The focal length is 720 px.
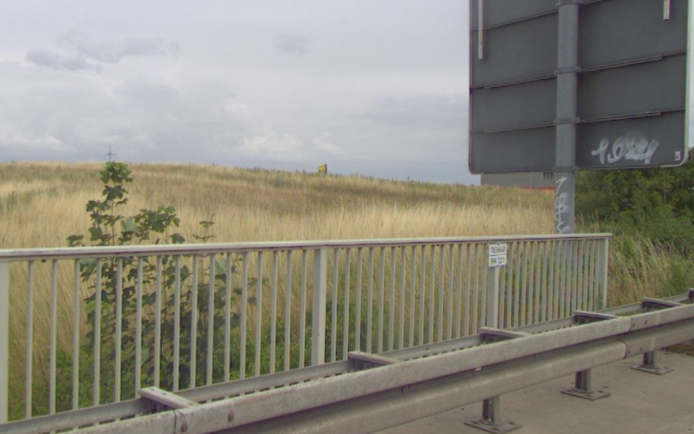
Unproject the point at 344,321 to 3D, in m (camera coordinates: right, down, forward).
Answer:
(-0.04, 1.04, 7.45)

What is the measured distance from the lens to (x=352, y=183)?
4571cm

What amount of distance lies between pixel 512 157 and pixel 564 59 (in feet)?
6.06

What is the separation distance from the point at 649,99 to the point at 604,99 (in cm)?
66

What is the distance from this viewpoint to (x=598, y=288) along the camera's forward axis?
8.34 metres

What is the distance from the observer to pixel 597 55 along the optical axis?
37.8ft

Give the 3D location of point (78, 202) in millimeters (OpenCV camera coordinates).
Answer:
(-8686, -439, 22185)

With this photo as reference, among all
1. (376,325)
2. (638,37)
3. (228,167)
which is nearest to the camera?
(376,325)

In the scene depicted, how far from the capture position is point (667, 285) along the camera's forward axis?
8.54 m

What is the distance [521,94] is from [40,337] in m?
8.77

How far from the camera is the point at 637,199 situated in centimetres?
1721

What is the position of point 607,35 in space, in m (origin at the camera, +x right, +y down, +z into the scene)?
(3.81, -2.60, 11.41)

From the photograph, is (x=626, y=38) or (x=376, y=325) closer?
(x=376, y=325)

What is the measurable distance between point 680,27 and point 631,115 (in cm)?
128

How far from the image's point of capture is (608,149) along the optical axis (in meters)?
11.4

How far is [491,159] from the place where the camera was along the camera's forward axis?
1301cm

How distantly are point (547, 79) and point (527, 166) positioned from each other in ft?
4.47

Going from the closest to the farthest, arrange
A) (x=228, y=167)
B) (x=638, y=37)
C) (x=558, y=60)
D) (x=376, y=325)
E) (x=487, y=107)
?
(x=376, y=325), (x=638, y=37), (x=558, y=60), (x=487, y=107), (x=228, y=167)

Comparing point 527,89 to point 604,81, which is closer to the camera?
point 604,81

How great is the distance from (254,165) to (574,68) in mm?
45161

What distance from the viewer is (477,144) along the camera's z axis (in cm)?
1323

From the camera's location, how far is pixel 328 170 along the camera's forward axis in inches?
2233

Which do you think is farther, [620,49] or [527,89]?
[527,89]
